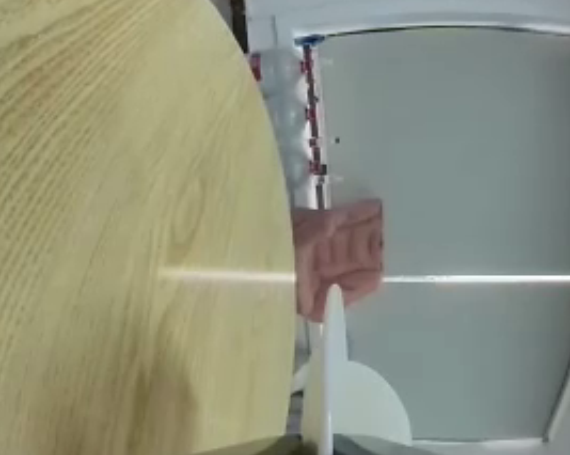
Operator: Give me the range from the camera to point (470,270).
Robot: It's about 2.001 m away.
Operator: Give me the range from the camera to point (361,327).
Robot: It's about 2.265 m away.
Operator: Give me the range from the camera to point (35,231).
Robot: It's about 0.115 m away.
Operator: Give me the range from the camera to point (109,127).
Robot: It's about 0.159 m away.
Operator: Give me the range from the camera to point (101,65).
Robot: It's about 0.150 m away.
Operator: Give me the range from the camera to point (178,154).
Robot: It's about 0.220 m away.
